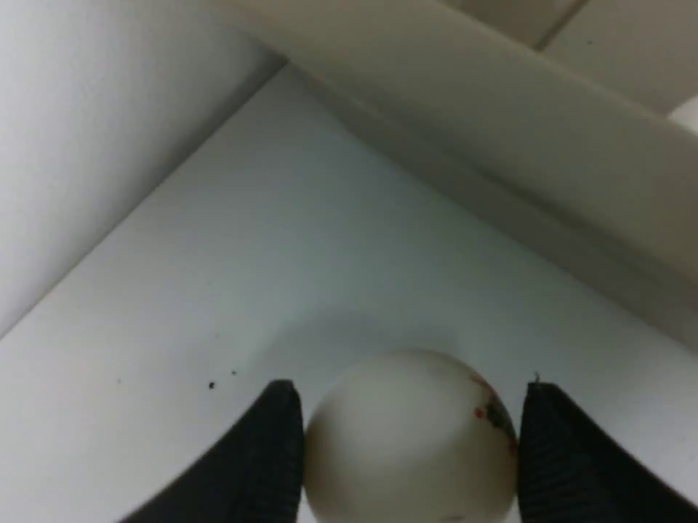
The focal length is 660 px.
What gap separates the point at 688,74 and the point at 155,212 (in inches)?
6.40

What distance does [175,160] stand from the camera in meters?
0.20

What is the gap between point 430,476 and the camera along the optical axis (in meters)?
0.10

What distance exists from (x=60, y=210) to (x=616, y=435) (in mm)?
145

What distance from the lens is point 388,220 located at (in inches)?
7.33

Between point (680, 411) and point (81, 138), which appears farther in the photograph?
point (81, 138)

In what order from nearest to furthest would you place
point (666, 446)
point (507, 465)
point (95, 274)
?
point (507, 465), point (666, 446), point (95, 274)

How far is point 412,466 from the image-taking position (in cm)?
10.5

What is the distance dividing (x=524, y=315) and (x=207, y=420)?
8.4 centimetres

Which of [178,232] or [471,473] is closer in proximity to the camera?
[471,473]

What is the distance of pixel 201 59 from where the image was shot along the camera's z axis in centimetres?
18.8

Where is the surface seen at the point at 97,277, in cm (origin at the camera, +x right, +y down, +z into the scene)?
(-7.2, 0.5, 19.5)

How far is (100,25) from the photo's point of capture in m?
0.15

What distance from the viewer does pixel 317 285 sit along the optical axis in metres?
0.18

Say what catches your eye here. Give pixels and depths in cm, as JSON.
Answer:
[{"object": "white ball", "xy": [406, 443], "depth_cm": 10.7}]

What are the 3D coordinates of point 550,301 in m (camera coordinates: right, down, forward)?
(0.051, 0.010, 0.164)

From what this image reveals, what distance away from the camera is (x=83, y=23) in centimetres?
14.9

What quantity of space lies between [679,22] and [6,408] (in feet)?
0.73
